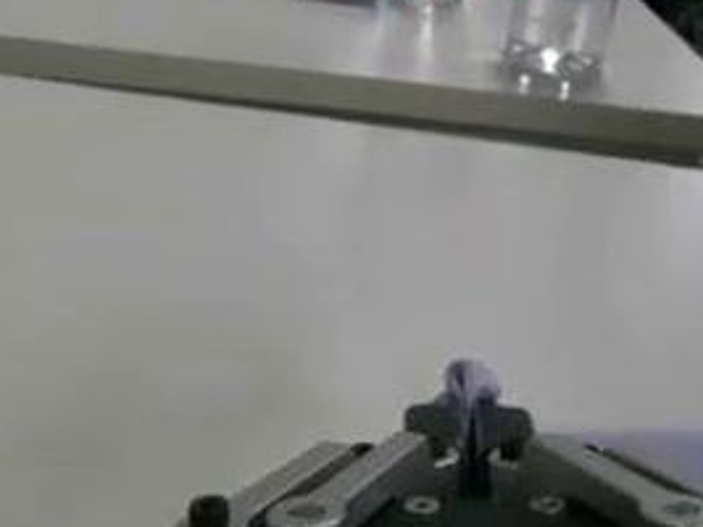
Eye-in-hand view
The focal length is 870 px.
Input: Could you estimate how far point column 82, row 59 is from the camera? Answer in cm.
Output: Point column 82, row 59 sits about 51.5cm away.
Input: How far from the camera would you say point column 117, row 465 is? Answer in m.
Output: Looks like 0.245m.
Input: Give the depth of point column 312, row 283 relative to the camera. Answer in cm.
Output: Its depth is about 32.7cm.
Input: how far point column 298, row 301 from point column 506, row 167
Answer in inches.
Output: Around 6.3in.
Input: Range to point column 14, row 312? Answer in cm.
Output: Approximately 29.5cm.
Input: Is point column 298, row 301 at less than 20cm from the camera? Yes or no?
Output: No
